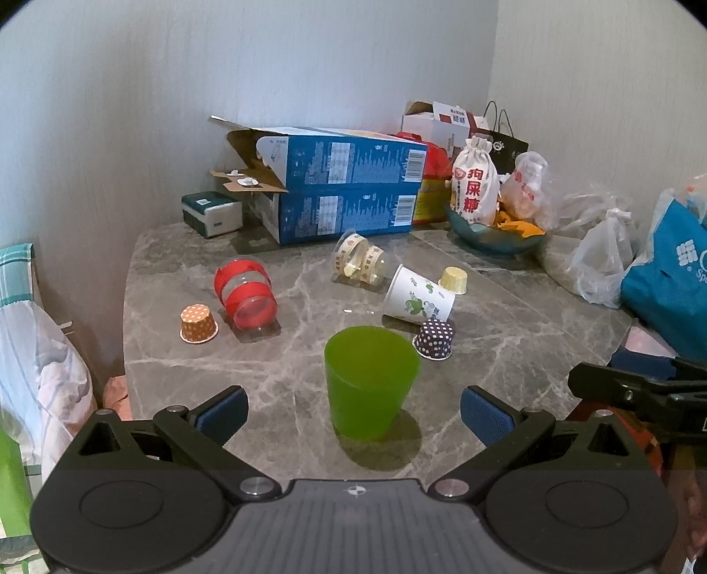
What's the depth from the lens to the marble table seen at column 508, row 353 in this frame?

Maybe 15.1 inches.

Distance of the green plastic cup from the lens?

9.0 inches.

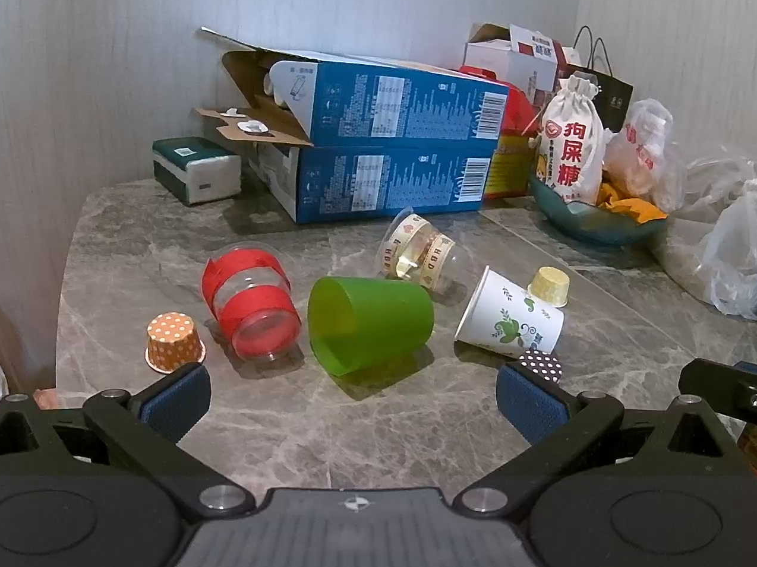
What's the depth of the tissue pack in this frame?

Maybe 21.2 inches.

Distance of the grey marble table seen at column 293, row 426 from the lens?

10.8 inches.

